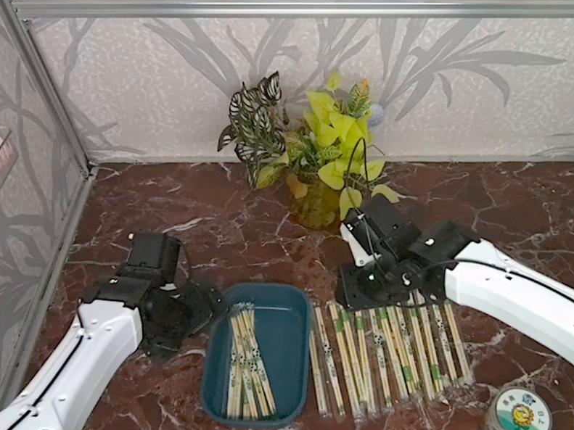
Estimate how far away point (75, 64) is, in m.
1.065
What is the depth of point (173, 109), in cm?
115.9
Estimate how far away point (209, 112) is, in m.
1.165
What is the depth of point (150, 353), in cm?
79.0
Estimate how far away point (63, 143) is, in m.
1.174
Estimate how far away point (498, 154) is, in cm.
126.9
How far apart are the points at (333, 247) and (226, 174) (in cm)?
30.8
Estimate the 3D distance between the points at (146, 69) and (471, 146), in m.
0.741
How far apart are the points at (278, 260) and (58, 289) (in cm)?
42.4
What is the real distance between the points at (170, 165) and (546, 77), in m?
0.852
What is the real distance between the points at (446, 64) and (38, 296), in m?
0.943
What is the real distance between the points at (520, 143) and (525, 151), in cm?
4.1
